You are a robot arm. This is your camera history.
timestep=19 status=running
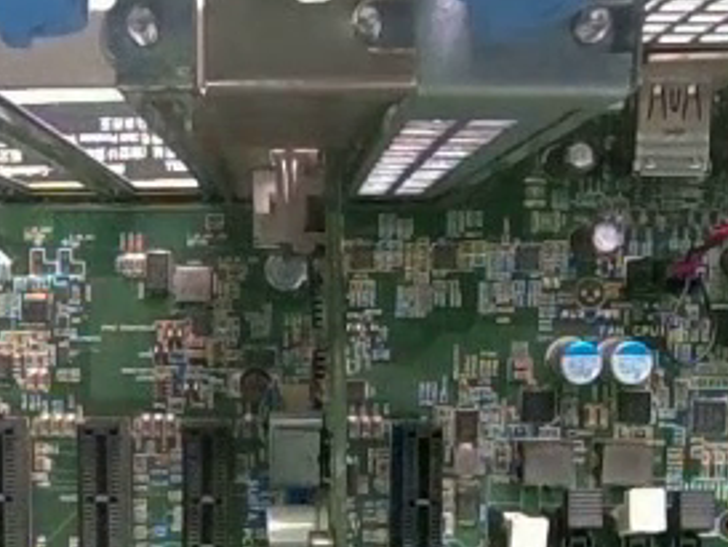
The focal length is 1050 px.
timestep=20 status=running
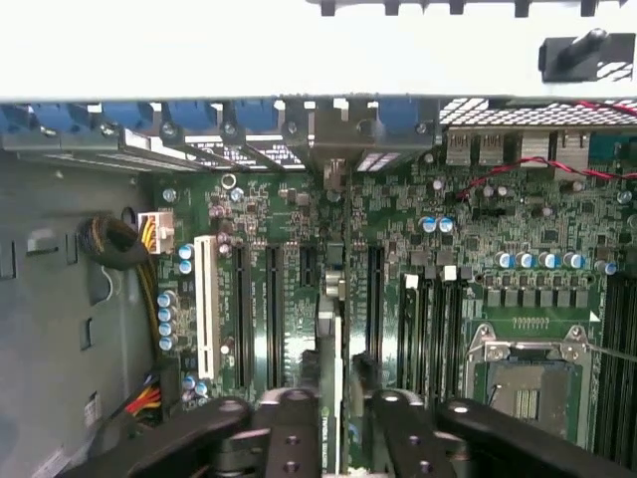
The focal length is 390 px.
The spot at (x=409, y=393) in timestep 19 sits 21 cm from the camera.
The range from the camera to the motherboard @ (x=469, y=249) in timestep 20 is 23 cm.
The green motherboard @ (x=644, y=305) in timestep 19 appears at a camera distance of 21 cm.
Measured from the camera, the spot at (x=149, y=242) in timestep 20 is 21 cm away.
